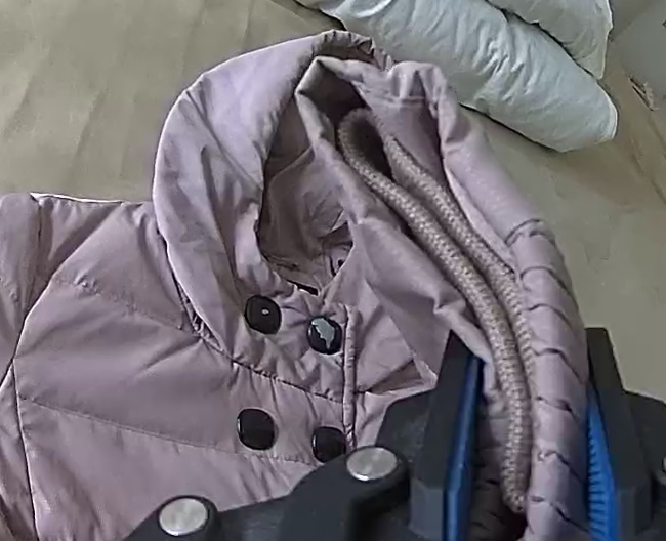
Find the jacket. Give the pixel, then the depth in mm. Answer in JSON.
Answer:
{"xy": [42, 392], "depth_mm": 305}

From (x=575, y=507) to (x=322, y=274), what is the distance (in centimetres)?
39.4

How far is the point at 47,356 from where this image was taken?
1.039ft

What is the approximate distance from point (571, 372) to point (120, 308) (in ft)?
1.013

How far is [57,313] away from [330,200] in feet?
0.804

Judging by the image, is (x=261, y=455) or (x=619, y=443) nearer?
(x=619, y=443)

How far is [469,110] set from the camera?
0.881 metres

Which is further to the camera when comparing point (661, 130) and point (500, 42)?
point (661, 130)

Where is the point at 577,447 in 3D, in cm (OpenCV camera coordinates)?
(3.7, 2.9, 9.2)

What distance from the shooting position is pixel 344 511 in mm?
75

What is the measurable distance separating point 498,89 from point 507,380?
0.812 metres

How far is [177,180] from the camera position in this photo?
406 mm

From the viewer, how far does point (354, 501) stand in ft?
0.251

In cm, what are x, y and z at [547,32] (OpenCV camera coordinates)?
(30.4, -34.8, 82.8)

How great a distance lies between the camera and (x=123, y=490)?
0.299 metres

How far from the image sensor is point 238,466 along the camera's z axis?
1.153 ft

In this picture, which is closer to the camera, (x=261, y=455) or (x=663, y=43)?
(x=261, y=455)

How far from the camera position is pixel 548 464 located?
0.297 ft
